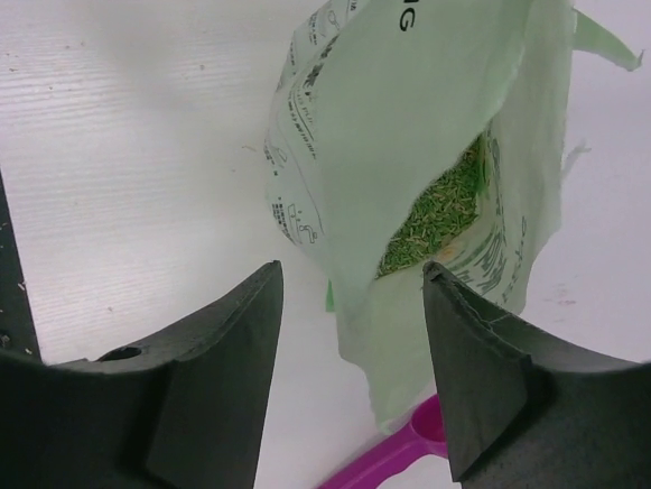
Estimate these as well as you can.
required lateral move for the scoop handle:
right
end effector lateral offset to the bag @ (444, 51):
1 inch to the right
fingertip distance (the magenta plastic scoop):
11 inches
